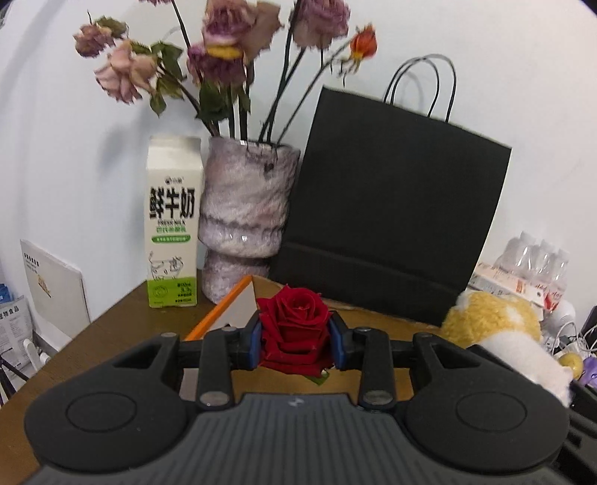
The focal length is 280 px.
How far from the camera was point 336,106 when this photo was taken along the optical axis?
29.6 cm

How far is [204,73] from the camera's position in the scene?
0.738 feet

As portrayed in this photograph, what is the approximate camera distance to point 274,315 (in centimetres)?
13.4

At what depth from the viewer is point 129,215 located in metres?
0.515

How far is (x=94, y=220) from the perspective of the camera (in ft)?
1.764

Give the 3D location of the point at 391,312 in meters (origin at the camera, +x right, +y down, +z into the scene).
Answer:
(0.128, 0.086, 0.355)

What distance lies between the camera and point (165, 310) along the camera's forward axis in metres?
0.358

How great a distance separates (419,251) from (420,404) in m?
0.299

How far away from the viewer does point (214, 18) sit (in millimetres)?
179

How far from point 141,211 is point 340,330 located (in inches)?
20.82

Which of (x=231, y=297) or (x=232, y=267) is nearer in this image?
(x=231, y=297)

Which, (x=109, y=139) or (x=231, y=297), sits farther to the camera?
(x=109, y=139)

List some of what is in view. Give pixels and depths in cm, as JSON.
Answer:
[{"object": "brown counter", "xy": [123, 325], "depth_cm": 30.6}, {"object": "black paper bag", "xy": [388, 209], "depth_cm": 32.0}, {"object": "flat cardboard box", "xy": [239, 310], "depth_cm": 32.6}, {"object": "milk carton", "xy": [174, 224], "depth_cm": 32.6}]

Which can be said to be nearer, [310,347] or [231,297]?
[310,347]

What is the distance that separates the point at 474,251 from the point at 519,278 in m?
0.163

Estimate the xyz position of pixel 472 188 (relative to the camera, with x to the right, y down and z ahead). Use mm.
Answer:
(210, -72, 282)

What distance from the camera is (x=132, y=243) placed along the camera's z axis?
53.7 centimetres

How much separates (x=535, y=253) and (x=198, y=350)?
57.3 cm
